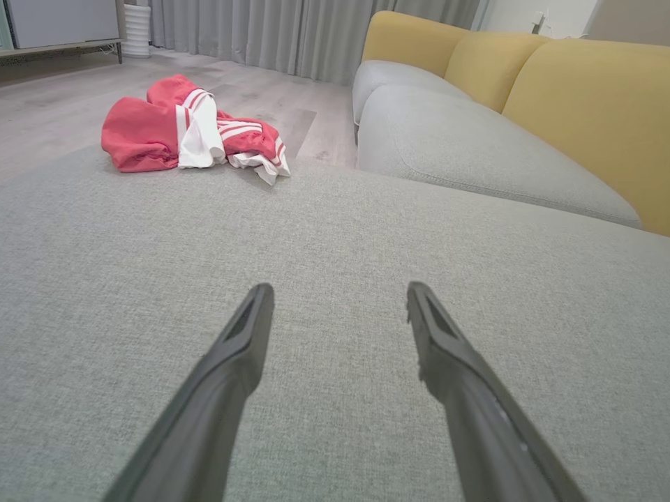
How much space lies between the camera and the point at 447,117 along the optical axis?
973 mm

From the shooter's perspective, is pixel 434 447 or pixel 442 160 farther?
pixel 442 160

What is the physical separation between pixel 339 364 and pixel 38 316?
6.86 inches

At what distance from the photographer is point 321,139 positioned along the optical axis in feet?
5.961

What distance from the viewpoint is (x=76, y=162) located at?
359 millimetres

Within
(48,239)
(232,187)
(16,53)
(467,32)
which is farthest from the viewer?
(467,32)

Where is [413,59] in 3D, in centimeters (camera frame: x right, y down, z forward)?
(58.4, -142.2, 256.1)

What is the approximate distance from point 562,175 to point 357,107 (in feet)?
4.502

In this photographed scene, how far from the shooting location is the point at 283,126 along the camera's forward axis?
1.891 metres

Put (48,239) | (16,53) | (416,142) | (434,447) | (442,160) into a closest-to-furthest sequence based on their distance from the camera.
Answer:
(434,447) → (48,239) → (442,160) → (416,142) → (16,53)

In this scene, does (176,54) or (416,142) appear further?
(176,54)

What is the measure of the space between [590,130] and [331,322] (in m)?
1.111

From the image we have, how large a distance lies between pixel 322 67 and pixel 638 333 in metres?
3.714

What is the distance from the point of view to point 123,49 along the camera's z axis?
264.6cm

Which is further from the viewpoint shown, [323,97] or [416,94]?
[323,97]

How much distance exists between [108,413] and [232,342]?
0.127 metres

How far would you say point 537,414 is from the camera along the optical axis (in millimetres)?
189

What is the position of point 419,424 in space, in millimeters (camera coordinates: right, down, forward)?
(45, 92, 175)

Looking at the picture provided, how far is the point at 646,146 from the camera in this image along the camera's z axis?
0.763m

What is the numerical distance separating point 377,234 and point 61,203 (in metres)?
0.269

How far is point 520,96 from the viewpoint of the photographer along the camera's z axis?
4.646 ft

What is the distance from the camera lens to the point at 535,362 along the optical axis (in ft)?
0.713

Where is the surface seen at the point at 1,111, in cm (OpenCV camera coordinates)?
(-139.0, -58.5, 138.8)
